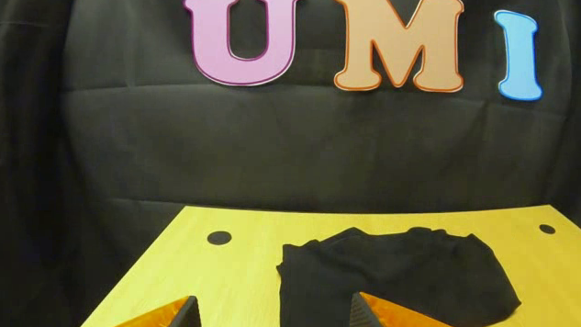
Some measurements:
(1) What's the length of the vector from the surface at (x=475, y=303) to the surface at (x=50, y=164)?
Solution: Approximately 107 cm
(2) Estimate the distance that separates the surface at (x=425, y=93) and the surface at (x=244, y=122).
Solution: Approximately 47 cm
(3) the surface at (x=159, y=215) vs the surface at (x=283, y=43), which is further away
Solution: The surface at (x=159, y=215)
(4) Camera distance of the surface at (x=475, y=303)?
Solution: Approximately 33 cm
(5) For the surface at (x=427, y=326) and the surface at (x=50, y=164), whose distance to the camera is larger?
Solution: The surface at (x=50, y=164)
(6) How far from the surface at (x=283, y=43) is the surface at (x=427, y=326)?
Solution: Approximately 71 cm
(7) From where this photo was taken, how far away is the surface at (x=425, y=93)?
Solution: Approximately 66 cm
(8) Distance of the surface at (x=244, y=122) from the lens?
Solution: Approximately 73 cm
